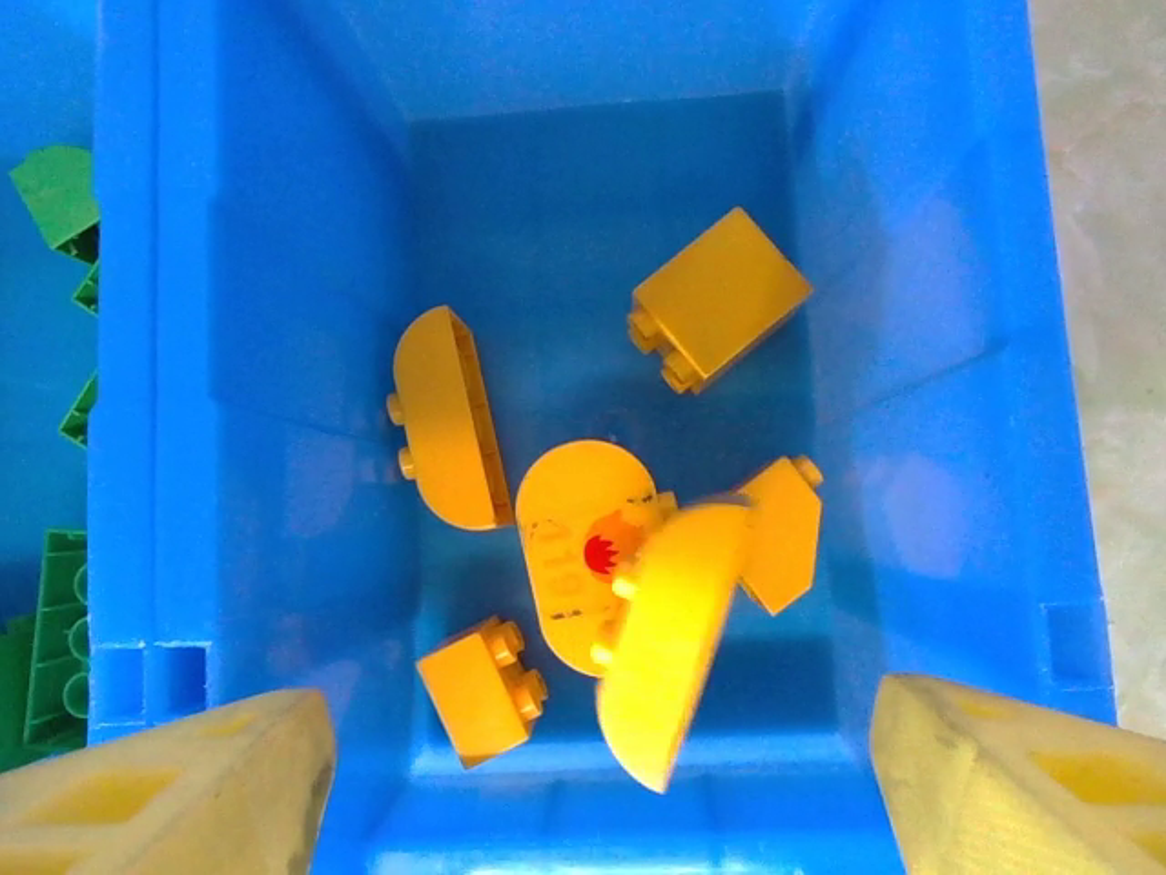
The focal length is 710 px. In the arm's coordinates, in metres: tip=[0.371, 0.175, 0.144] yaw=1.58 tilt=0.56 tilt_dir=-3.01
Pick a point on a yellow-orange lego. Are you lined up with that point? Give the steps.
Yellow-orange lego: pixel (487, 700)
Where the gripper would land: (622, 645)
Offset right in the image ≈ -0.038 m
Offset up in the image ≈ -0.021 m
Image right, in the arm's axes = (cos(yaw), sin(yaw)) = (cos(1.58), sin(1.58)) = (-0.009, 1.000)
Image up, in the arm's axes = (-sin(yaw), cos(yaw)) = (-1.000, -0.009)
Move = offset right · image right + offset up · image up = -0.038 · (-0.009, 1.000) + (-0.021) · (-1.000, -0.009) = (0.021, -0.038) m
Goal = tip + move = (0.371, 0.175) + (0.021, -0.038) = (0.392, 0.137) m
Length of the move = √(0.021² + (-0.038)²) = 0.043 m
Lined up (within 0.02 m)? 0.043 ≥ 0.02, so no
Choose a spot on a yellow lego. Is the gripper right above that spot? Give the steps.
Yellow lego: pixel (715, 301)
Where the gripper would land: (622, 645)
Offset right in the image ≈ 0.027 m
Offset up in the image ≈ 0.085 m
Image right, in the arm's axes = (cos(yaw), sin(yaw)) = (cos(1.58), sin(1.58)) = (-0.009, 1.000)
Image up, in the arm's axes = (-sin(yaw), cos(yaw)) = (-1.000, -0.009)
Move = offset right · image right + offset up · image up = 0.027 · (-0.009, 1.000) + 0.085 · (-1.000, -0.009) = (-0.085, 0.026) m
Goal = tip + move = (0.371, 0.175) + (-0.085, 0.026) = (0.286, 0.201) m
Length of the move = √((-0.085)² + 0.026²) = 0.089 m
Lined up (within 0.02 m)? 0.089 ≥ 0.02, so no
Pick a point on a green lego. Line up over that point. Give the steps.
Green lego: pixel (55, 177)
Where the gripper would land: (622, 645)
Offset right in the image ≈ -0.167 m
Offset up in the image ≈ 0.133 m
Image right, in the arm's axes = (cos(yaw), sin(yaw)) = (cos(1.58), sin(1.58)) = (-0.009, 1.000)
Image up, in the arm's axes = (-sin(yaw), cos(yaw)) = (-1.000, -0.009)
Move = offset right · image right + offset up · image up = -0.167 · (-0.009, 1.000) + 0.133 · (-1.000, -0.009) = (-0.131, -0.168) m
Goal = tip + move = (0.371, 0.175) + (-0.131, -0.168) = (0.240, 0.007) m
Length of the move = √((-0.131)² + (-0.168)²) = 0.213 m
Already lined up (within 0.02 m)? 0.213 ≥ 0.02, so no
